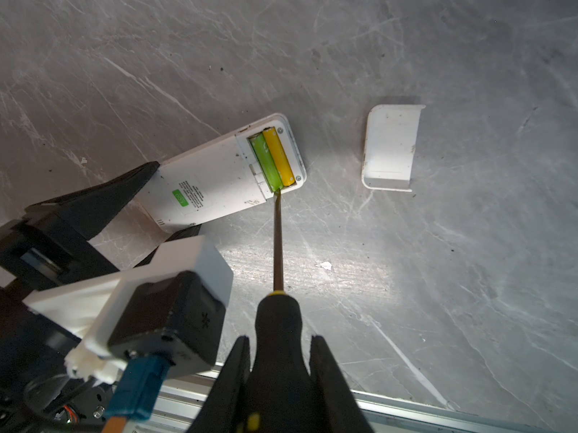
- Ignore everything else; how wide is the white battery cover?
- Around 3.7 centimeters, I'd say.
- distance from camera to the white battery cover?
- Roughly 18.1 centimeters from the viewpoint.
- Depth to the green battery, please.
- Roughly 18.1 centimeters.
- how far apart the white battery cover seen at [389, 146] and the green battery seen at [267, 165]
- Close to 9.2 centimeters.
